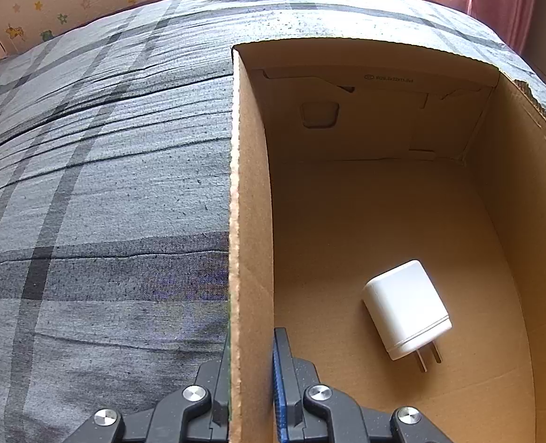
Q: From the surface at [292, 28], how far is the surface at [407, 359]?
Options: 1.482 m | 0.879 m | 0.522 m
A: 0.522 m
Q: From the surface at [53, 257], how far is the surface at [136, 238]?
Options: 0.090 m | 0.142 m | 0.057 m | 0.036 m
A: 0.090 m
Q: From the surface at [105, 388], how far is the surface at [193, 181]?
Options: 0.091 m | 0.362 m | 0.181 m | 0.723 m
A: 0.181 m
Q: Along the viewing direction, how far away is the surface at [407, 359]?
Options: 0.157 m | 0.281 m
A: 0.157 m
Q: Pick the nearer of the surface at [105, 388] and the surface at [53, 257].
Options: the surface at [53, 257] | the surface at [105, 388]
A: the surface at [105, 388]
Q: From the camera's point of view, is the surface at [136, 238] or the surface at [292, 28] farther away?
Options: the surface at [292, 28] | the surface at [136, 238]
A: the surface at [292, 28]
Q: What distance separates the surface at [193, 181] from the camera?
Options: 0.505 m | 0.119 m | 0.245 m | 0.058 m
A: 0.245 m
